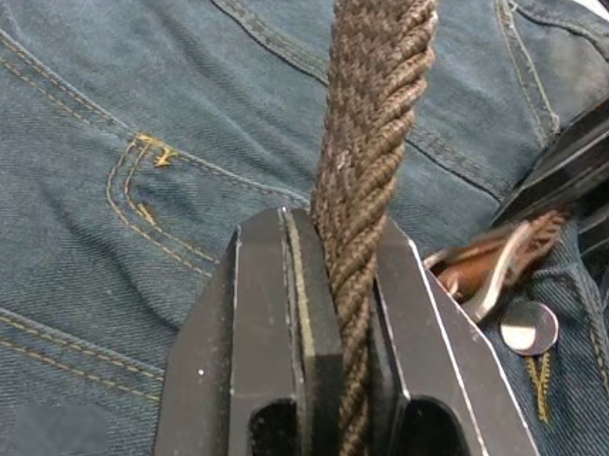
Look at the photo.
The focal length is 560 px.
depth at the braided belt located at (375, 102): 0.070 m
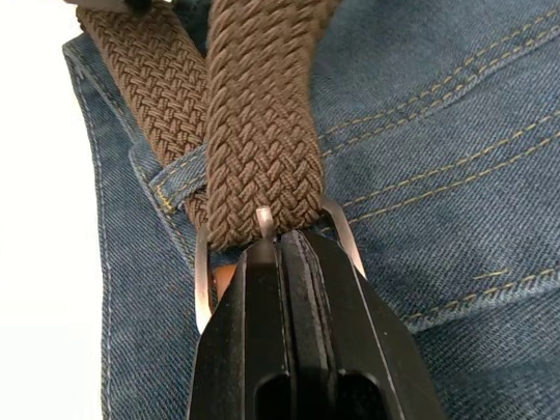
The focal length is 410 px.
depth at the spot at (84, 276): 0.164 m
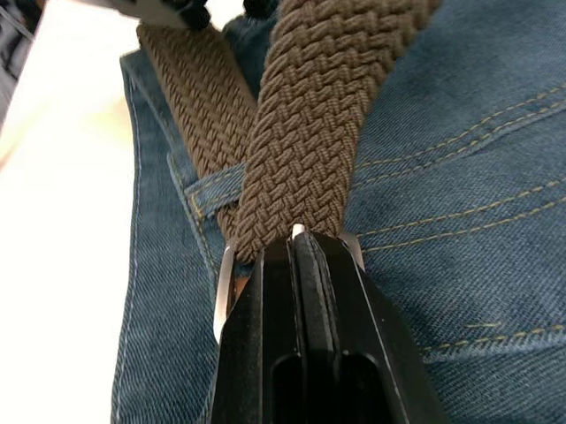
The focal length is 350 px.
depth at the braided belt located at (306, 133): 0.094 m
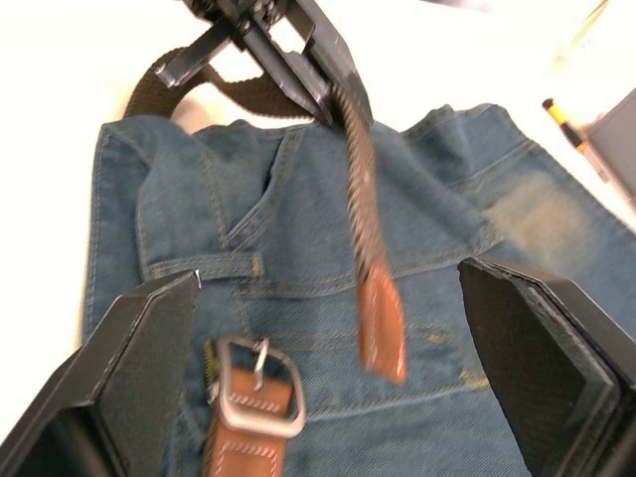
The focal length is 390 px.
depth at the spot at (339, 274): 0.251 m
